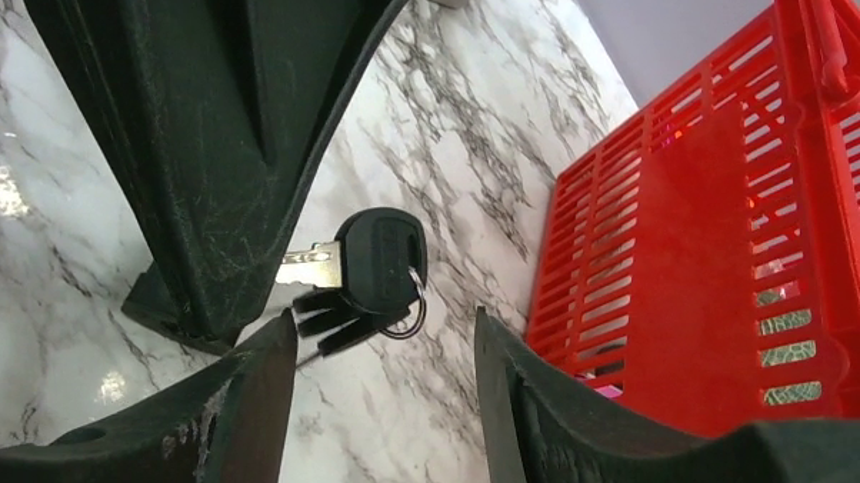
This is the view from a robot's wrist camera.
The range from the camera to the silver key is 133 mm.
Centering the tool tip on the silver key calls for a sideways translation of 15 mm to the left.
